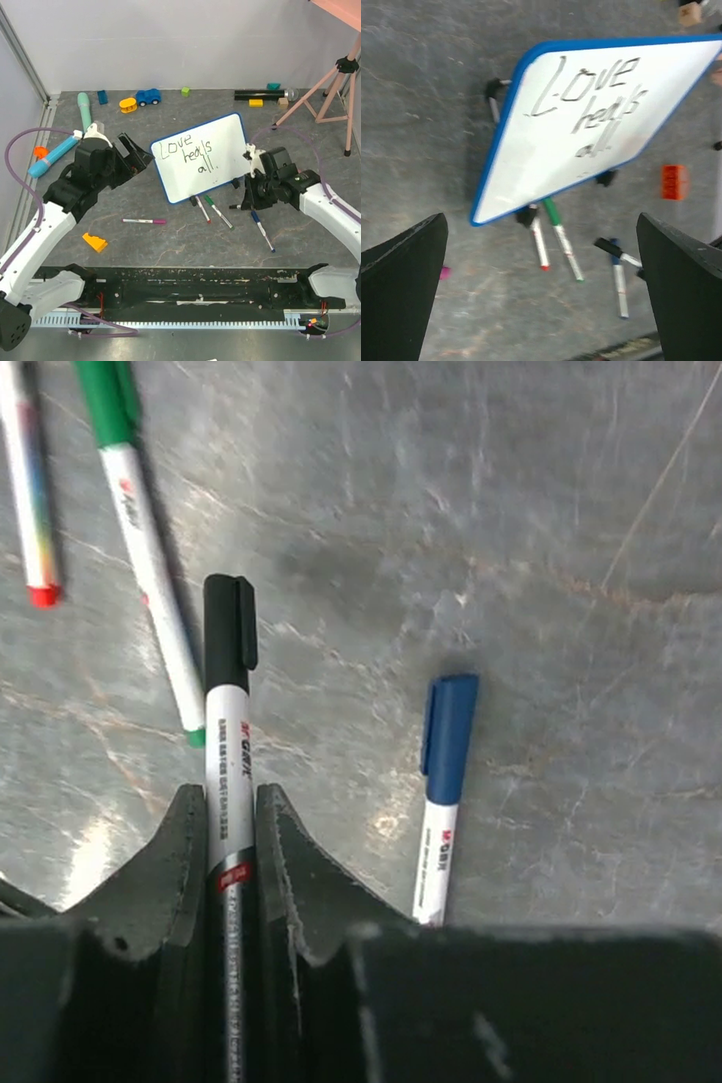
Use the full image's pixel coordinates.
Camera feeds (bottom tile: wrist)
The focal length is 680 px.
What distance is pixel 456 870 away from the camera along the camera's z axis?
23.9cm

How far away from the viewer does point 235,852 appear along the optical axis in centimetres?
10.2

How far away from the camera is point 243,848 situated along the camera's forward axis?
104 millimetres

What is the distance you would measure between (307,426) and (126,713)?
11.6 cm

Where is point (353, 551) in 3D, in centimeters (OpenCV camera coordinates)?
(-0.3, -5.1, 20.5)

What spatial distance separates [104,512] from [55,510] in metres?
0.018

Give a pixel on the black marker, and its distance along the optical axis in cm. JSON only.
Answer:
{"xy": [227, 701], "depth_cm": 15.2}

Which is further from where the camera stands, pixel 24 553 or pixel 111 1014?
pixel 24 553

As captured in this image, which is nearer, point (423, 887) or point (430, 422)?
point (430, 422)

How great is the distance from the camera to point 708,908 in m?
0.230

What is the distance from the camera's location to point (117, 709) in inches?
9.32

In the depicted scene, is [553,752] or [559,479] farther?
[553,752]

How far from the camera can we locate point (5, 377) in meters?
0.190

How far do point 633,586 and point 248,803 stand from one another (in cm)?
13.0

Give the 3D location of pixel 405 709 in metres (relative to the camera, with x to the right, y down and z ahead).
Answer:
(0.013, -0.004, 0.221)

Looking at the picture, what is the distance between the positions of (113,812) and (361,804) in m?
0.098

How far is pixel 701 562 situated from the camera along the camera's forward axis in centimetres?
19.4

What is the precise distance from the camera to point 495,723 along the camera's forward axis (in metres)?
0.218
